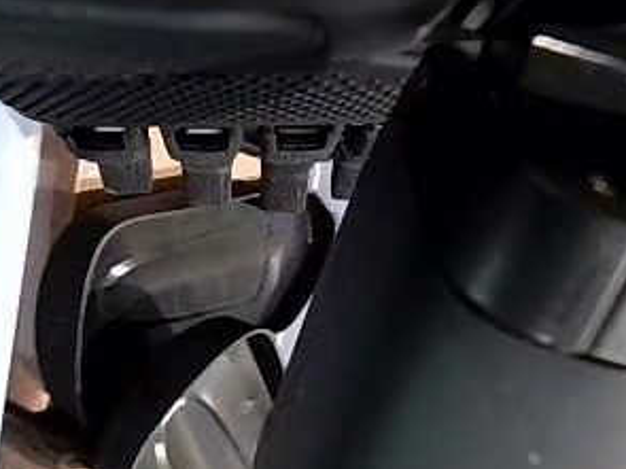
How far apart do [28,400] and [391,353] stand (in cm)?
37.4

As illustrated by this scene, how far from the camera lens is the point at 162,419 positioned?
1.145 ft

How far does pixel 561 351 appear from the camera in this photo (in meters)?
0.061

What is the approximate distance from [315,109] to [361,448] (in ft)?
0.167

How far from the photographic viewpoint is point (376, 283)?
0.219 feet

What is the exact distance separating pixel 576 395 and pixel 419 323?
16mm

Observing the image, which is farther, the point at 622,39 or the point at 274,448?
the point at 274,448

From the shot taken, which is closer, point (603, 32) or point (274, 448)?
point (603, 32)

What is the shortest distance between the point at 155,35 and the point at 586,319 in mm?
48

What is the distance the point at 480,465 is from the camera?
0.220ft

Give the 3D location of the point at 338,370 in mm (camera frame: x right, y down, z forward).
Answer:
(3, 15, 72)

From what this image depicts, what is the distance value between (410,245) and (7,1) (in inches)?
1.69

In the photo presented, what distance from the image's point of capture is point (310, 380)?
76mm

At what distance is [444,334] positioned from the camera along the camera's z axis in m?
0.063

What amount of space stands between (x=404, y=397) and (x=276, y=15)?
3.9 centimetres

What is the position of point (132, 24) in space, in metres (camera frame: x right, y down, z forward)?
(-0.017, -0.020, 0.060)

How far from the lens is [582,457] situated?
0.216 feet

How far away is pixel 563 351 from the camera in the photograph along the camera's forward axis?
2.41 inches

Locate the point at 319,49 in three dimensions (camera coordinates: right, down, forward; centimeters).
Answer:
(0.1, -1.8, 6.5)

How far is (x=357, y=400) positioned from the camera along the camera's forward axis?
70mm

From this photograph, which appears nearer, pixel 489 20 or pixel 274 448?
pixel 489 20
